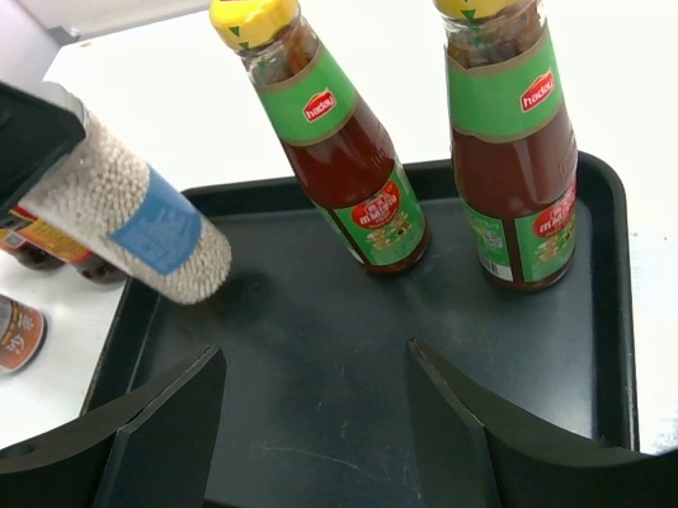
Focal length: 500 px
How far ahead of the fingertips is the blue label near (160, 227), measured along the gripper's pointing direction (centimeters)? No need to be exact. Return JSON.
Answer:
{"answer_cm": 13}
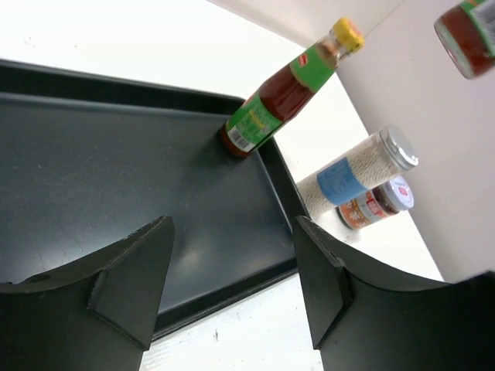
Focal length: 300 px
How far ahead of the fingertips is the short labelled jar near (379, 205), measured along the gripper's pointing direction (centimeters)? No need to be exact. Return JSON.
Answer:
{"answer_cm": 17}
